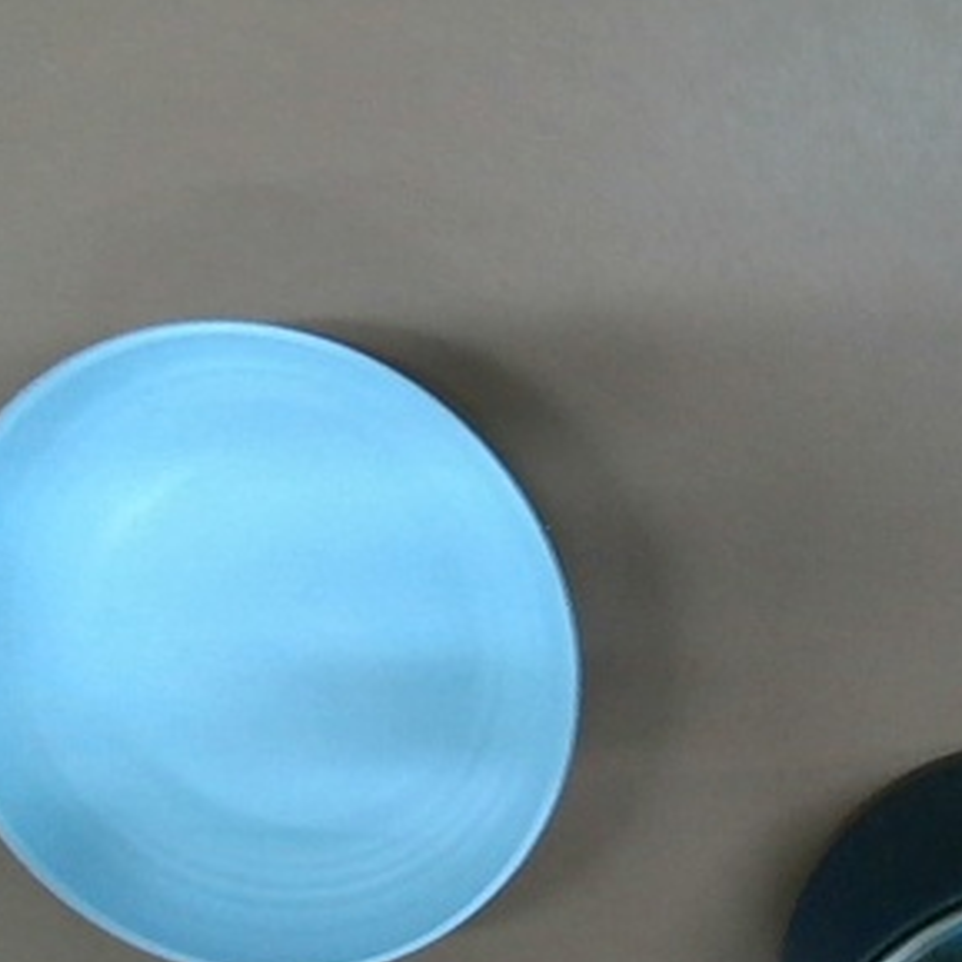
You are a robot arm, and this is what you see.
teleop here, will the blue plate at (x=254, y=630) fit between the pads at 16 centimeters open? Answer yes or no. no
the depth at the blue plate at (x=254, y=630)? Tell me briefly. Relative to the camera, the blue plate at (x=254, y=630) sits at a depth of 39.9 centimeters.
